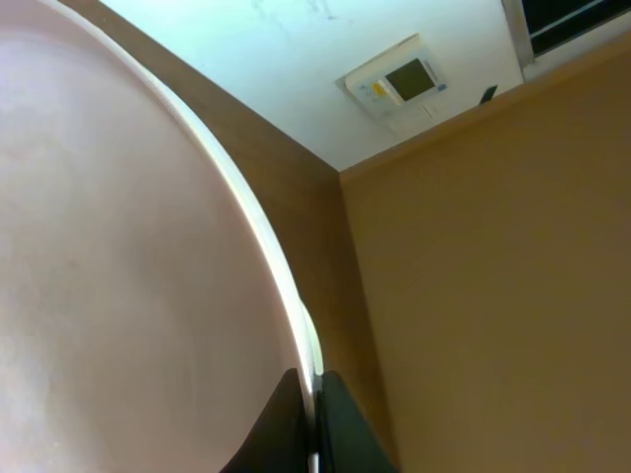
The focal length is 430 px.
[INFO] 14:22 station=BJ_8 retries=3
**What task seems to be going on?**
A gripper seems to be holding or moving a large, pale object with a curved rim.

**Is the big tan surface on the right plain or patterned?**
Plain

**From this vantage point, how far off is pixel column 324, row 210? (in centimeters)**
Approx. 75.7 cm

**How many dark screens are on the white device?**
One

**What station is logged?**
BJ_8

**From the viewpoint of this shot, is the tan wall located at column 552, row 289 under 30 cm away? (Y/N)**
N

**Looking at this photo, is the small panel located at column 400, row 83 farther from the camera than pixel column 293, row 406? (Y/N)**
Y

